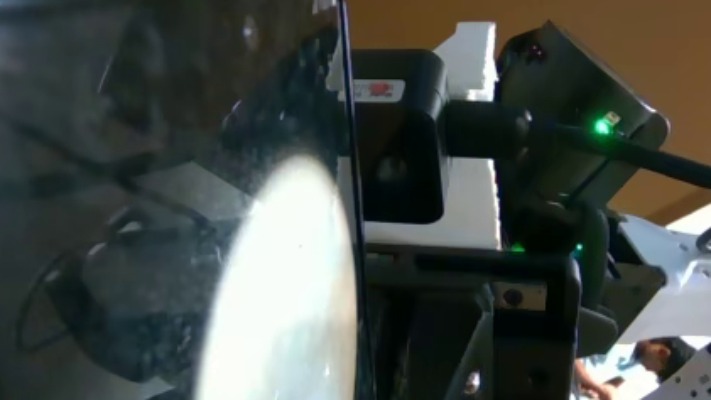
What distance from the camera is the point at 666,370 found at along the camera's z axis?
440mm

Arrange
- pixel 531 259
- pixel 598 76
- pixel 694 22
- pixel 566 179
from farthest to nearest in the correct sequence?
pixel 694 22
pixel 566 179
pixel 598 76
pixel 531 259

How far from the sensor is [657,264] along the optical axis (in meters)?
0.281

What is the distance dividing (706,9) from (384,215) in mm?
833

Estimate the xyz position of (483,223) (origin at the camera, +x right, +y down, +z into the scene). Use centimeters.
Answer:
(3.9, 0.7, 16.5)

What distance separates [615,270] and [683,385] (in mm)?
231

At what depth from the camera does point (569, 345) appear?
0.167 m

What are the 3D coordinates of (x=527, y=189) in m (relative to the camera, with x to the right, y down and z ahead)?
(0.072, -0.004, 0.225)

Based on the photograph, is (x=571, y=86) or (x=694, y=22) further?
(x=694, y=22)

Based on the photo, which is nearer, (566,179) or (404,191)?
(404,191)

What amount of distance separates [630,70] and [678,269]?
1.994 ft

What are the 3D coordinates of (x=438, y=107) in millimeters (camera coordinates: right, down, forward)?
(19, -21, 125)

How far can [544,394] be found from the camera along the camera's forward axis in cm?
17.1

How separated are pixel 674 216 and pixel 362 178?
87.3 cm

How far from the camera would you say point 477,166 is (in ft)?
0.489

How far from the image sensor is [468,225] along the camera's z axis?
0.167m

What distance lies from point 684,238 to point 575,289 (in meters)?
0.191

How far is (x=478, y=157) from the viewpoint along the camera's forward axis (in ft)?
0.451

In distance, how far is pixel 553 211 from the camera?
0.239 m

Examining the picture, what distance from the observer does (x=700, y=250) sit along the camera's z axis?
0.985 feet

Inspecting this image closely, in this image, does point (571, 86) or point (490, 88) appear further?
point (571, 86)

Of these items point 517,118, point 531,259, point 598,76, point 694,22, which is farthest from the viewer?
point 694,22
